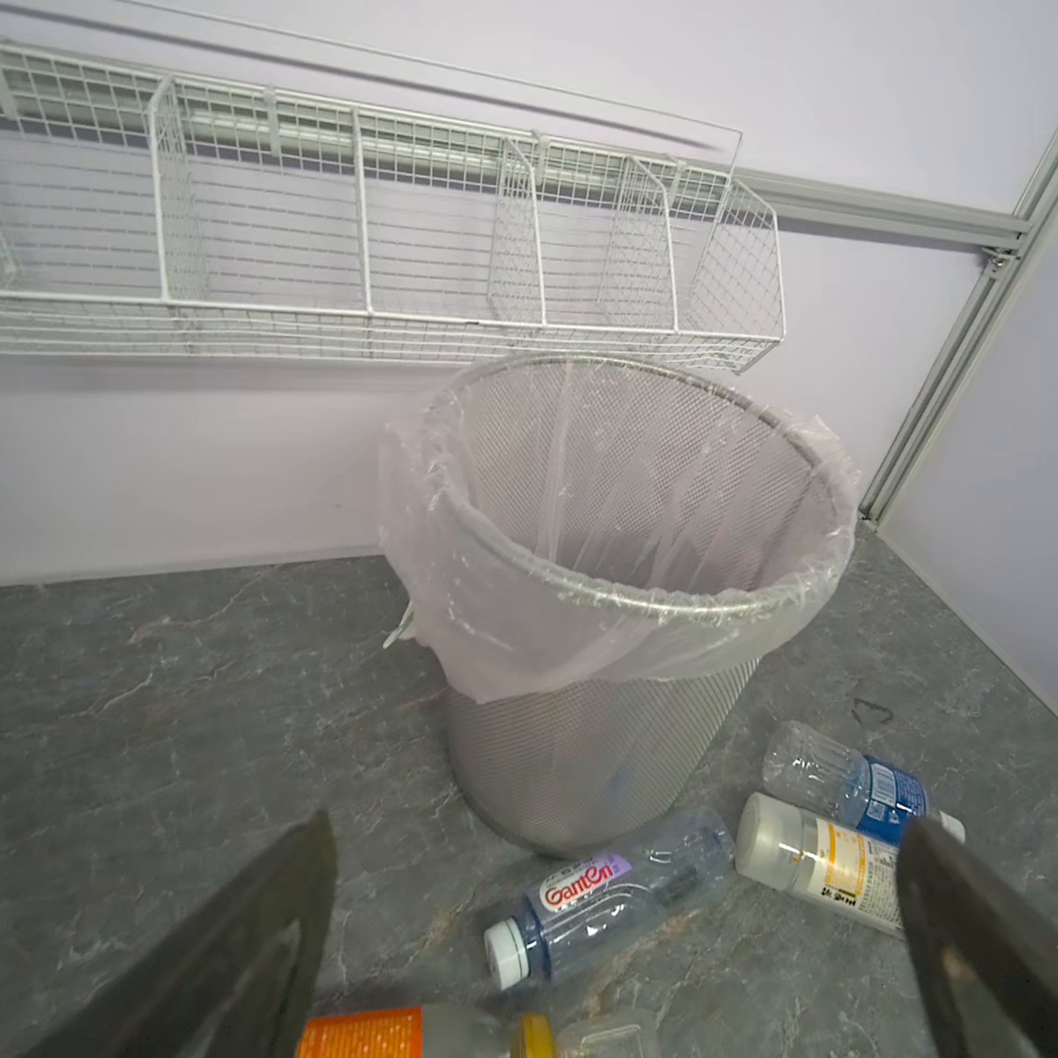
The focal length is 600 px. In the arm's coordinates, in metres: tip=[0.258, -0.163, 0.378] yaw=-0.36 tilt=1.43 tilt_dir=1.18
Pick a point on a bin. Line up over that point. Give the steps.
Bin: at (615, 516)
Spot straight below the gripper: below the picture
Offset right in the picture ≈ 0.063 m
Offset up in the picture ≈ 0.394 m
Picture right, in the arm's axes = (cos(yaw), sin(yaw)) = (cos(-0.36), sin(-0.36)) = (0.936, -0.352)
Picture up, in the arm's axes = (-sin(yaw), cos(yaw)) = (0.352, 0.936)
Move = offset right × picture right + offset up × picture up = 0.063 × (0.936, -0.352) + 0.394 × (0.352, 0.936) = (0.198, 0.347) m
Goal = tip + move = (0.258, -0.163) + (0.198, 0.347) = (0.456, 0.184) m
Length of the move = √(0.198² + 0.347²) = 0.400 m
Lined up before moving (within 0.02 m)? 0.400 ≥ 0.02, so no
